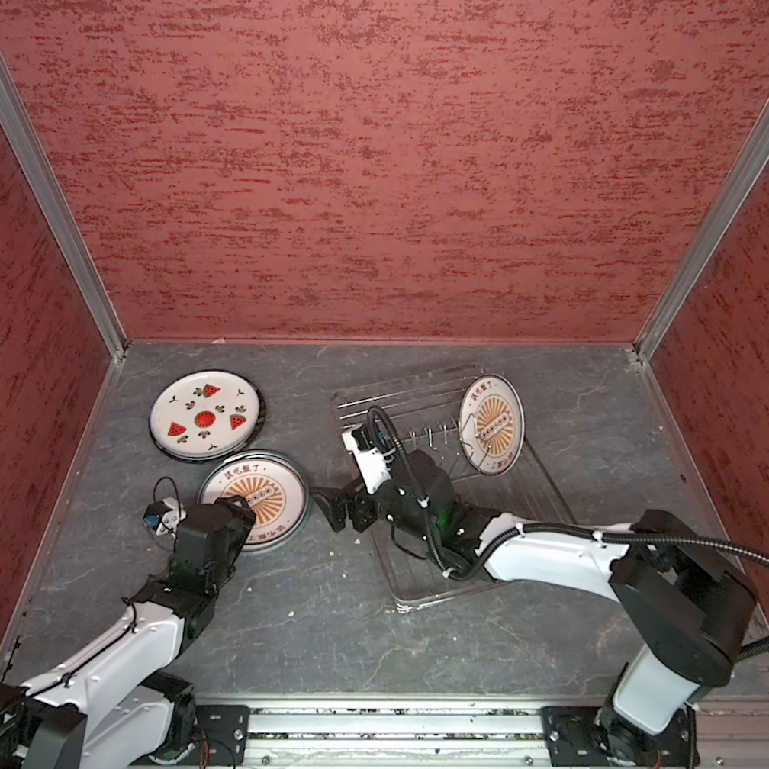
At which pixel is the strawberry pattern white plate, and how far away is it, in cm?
(199, 413), 107.9 cm
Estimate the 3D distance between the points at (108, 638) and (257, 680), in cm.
32.6
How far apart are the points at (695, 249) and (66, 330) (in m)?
1.23
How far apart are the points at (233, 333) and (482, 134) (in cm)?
67.3
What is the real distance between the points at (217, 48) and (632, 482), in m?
1.01
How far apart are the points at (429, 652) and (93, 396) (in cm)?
86.9
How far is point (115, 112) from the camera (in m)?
0.89
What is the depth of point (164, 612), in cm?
60.8
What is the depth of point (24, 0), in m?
0.78
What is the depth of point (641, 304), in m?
1.21
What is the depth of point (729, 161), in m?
0.97
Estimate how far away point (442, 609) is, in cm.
86.8
